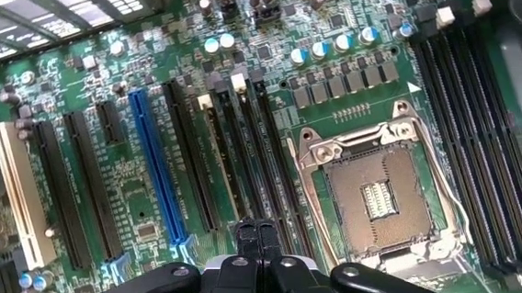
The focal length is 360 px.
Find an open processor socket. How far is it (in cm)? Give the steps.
Location: (384, 197)
Edges: (313, 219), (446, 178)
Size in pixels = √((446 − 313)² + (219 − 178)²) = 139 px
Real size ≈ 7.7 cm
Distance from the camera = focal length × real size ÷ size in pixels = 360 × 7.7 ÷ 139 = 19.9 cm
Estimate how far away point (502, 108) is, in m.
0.199
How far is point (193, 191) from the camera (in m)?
0.203
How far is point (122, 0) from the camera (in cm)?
18.7
